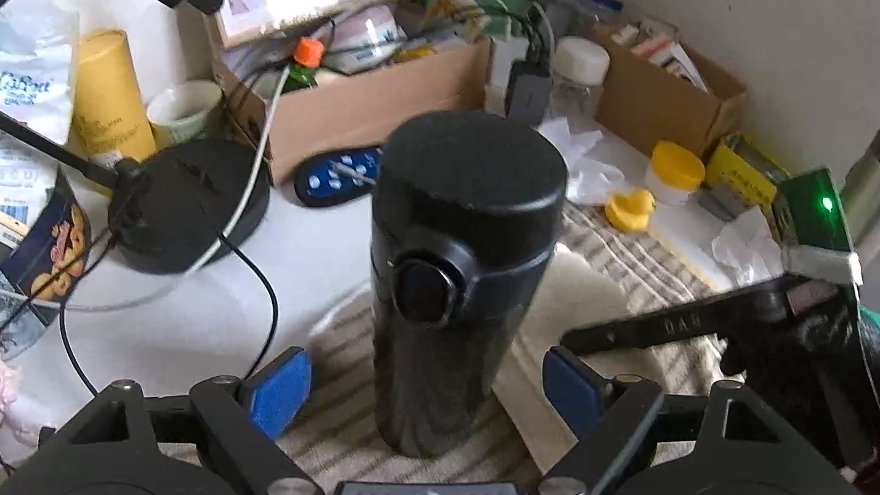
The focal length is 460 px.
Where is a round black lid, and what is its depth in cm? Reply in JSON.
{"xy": [478, 178], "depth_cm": 12.7}
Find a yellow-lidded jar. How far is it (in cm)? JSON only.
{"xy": [676, 170], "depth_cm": 45.1}
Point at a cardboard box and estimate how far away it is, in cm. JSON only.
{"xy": [645, 106], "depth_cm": 49.3}
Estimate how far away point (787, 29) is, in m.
0.390
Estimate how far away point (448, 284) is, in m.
0.127
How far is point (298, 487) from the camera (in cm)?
6.0
